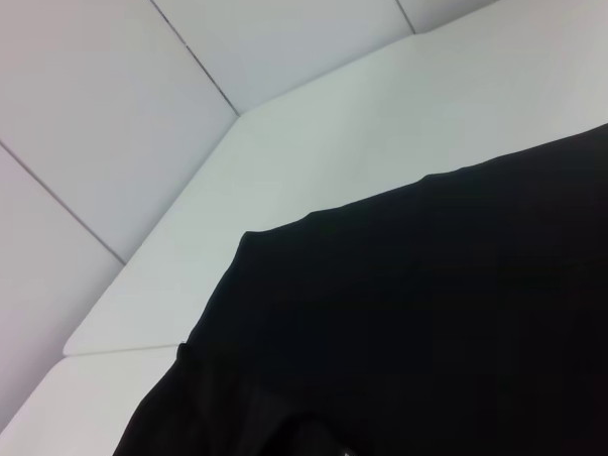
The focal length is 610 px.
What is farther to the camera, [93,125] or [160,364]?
[93,125]

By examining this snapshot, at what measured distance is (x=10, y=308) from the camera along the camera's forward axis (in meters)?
0.896

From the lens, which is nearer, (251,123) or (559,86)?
(559,86)

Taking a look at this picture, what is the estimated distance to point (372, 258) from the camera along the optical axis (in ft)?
1.877

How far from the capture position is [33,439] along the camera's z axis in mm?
726

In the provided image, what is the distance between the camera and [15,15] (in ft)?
3.013

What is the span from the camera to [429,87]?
790mm

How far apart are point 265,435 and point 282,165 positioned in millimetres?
488

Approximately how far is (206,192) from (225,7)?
319 millimetres

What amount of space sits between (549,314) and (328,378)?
0.176 meters

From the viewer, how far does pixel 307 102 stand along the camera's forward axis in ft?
3.423

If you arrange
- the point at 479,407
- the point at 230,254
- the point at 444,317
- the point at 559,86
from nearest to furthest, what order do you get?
the point at 479,407 → the point at 444,317 → the point at 559,86 → the point at 230,254

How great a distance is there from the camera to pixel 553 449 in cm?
33.2

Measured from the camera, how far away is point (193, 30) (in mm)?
1110

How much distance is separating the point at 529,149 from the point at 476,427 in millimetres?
284

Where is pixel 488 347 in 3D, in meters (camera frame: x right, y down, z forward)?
(0.124, 0.080, 0.412)

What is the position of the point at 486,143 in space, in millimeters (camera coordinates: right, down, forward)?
(181, -83, 606)

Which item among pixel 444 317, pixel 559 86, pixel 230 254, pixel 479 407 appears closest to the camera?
pixel 479 407

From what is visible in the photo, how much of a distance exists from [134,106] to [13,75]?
0.198 metres

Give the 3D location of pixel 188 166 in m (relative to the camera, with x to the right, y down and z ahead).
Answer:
(-0.213, -0.112, 1.127)

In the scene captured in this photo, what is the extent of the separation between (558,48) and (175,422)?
0.549m

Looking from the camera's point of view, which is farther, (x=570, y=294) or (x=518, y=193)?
(x=518, y=193)

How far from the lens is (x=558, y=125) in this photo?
0.557 meters
